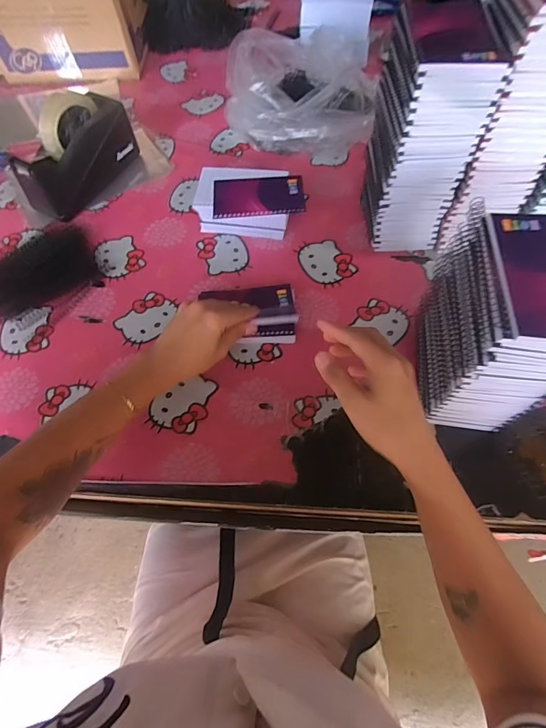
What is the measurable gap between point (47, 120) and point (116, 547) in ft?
3.84

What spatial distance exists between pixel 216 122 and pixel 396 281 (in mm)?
500

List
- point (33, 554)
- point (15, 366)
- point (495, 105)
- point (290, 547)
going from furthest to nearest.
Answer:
point (33, 554)
point (290, 547)
point (15, 366)
point (495, 105)

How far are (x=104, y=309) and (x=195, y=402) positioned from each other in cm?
20.7

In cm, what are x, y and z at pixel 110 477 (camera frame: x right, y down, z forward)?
(-18.7, 13.1, 45.0)

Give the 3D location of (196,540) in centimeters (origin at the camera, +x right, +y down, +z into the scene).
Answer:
(-11.5, 26.5, 58.7)

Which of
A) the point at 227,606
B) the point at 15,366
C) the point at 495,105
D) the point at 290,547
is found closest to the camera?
the point at 495,105

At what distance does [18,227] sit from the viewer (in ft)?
2.14

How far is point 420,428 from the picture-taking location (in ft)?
1.06

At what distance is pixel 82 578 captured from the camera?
1.21 metres

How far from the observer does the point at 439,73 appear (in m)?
0.37

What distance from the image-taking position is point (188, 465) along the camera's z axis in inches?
17.94

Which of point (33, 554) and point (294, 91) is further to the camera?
point (33, 554)

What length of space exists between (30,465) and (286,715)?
0.927ft

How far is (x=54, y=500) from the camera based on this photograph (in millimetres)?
360

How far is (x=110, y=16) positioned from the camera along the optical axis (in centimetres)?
73.7

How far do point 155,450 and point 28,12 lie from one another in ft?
2.93

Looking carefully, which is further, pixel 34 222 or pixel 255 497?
pixel 34 222

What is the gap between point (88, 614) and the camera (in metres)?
1.17

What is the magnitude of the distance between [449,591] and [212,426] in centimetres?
29.1

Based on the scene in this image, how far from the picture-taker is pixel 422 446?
0.32 m

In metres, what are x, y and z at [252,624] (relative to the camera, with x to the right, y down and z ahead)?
(-0.025, 0.316, 0.473)

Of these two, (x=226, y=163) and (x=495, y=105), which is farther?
(x=226, y=163)
